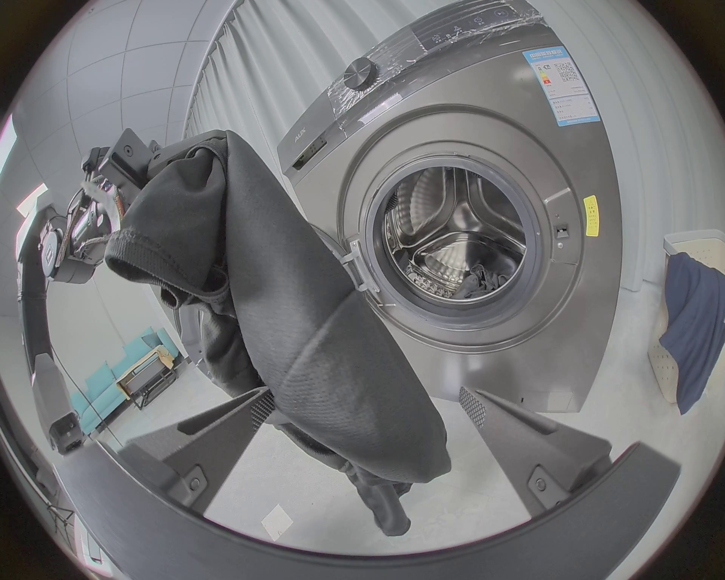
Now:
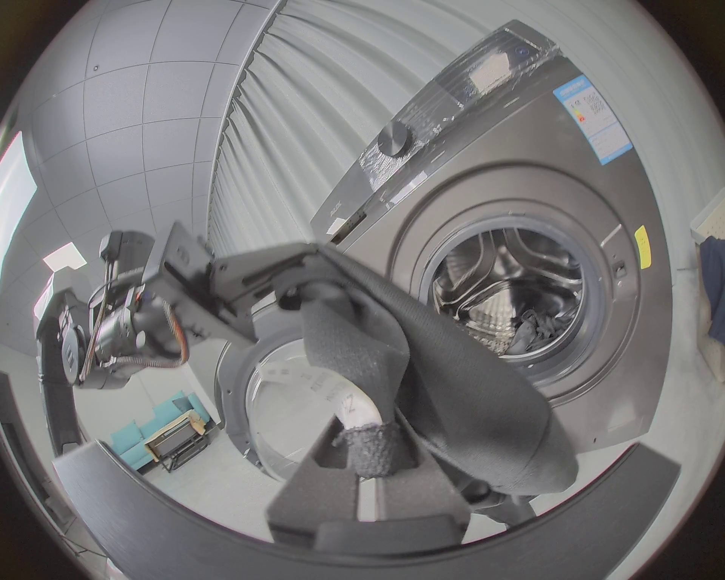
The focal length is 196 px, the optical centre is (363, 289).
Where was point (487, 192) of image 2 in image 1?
[438, 131]
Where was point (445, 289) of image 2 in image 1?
[405, 232]
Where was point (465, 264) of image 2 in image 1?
[429, 212]
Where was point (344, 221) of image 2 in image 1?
[306, 146]
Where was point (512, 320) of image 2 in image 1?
[464, 273]
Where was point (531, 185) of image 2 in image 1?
[481, 131]
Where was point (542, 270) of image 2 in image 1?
[500, 231]
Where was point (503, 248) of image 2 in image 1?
[465, 204]
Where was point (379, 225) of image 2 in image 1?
[336, 153]
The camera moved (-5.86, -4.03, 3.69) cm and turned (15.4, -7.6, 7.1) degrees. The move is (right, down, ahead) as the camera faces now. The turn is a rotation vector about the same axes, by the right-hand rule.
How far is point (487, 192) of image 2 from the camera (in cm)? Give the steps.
Same point in image 1: (438, 131)
Lens distortion: too large to triangulate
Estimated depth ≈ 23.3 cm
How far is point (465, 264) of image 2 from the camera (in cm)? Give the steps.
Same point in image 1: (429, 212)
Lens distortion: too large to triangulate
Estimated depth ≈ 55.9 cm
